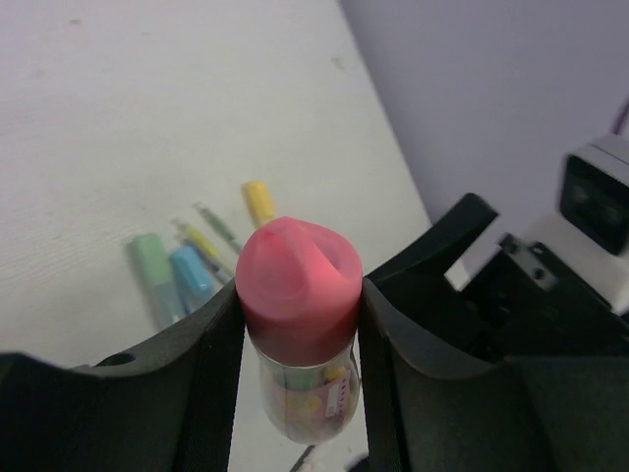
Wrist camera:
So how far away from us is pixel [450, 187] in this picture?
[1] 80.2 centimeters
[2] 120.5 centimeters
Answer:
1
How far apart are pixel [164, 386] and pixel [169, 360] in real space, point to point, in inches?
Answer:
0.3 inches
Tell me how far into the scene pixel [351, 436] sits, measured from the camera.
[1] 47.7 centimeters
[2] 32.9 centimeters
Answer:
1
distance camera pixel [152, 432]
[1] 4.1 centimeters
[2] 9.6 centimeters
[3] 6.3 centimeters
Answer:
3
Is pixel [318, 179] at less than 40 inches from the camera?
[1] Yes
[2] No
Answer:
1
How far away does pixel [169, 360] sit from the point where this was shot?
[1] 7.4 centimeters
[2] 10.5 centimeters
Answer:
1
